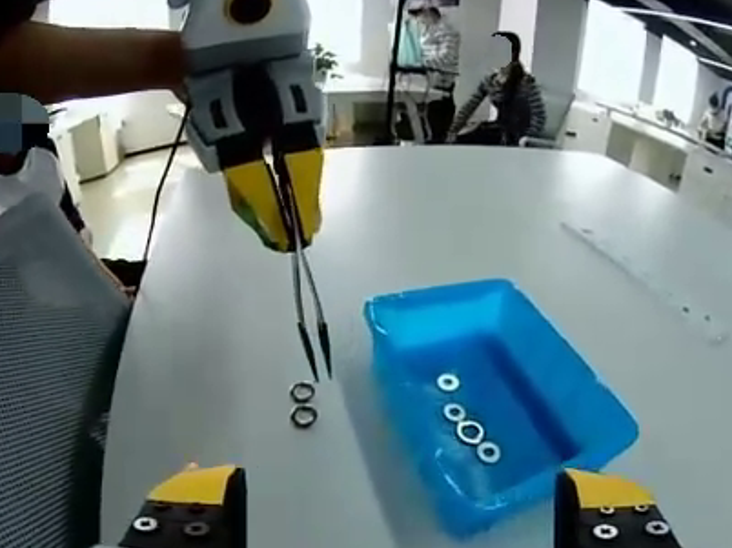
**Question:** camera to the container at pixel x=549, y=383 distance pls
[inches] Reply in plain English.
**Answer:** The estimated depth of the container at pixel x=549, y=383 from the camera is 9.5 inches.

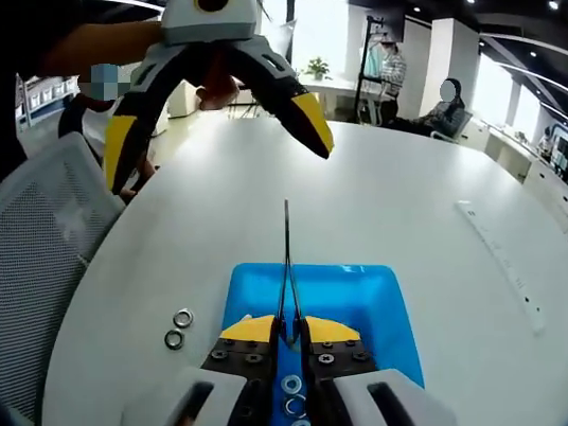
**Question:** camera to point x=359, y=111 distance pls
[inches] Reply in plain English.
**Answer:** The estimated depth of point x=359, y=111 from the camera is 81.4 inches.

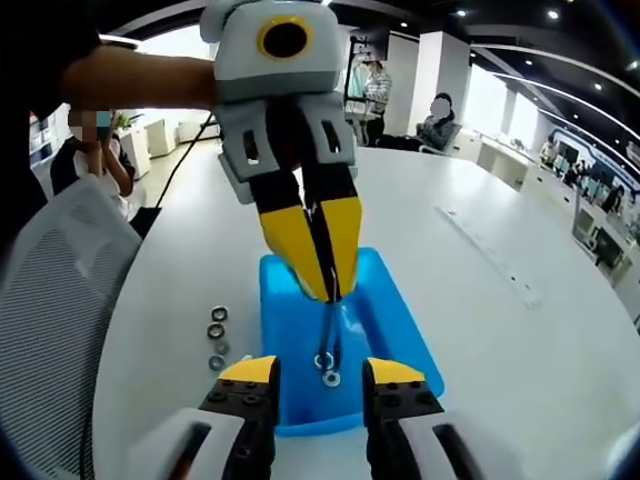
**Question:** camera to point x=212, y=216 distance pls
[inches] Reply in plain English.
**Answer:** The estimated depth of point x=212, y=216 from the camera is 15.0 inches.

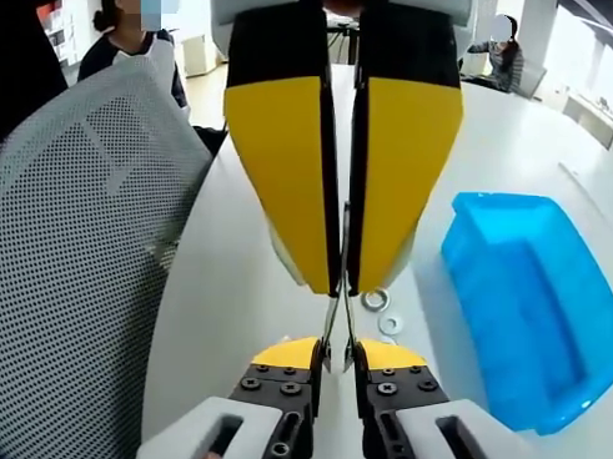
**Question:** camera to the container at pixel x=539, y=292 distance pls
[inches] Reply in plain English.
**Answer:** The estimated depth of the container at pixel x=539, y=292 from the camera is 6.0 inches.

